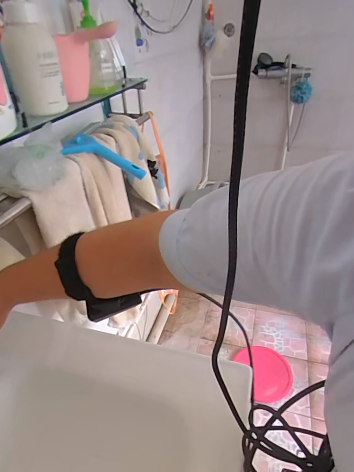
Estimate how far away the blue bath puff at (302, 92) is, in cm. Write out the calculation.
Edges: (301, 78), (301, 104)
Actual size ≈ 14.2 cm
Size in pixels = 104 - 78 = 26 px
Focal length ≈ 300 px
Depth = focal length * actual size / size in pixels = 300 * 14.2 / 26 = 163.8 cm
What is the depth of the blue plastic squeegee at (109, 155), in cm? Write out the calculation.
Edges: (63, 145), (146, 172)
Actual size ≈ 17.2 cm
Size in pixels = sqrt((146 - 63)^2 + (172 - 145)^2) = 87 px
Depth = focal length * actual size / size in pixels = 300 * 17.2 / 87 = 59.3 cm
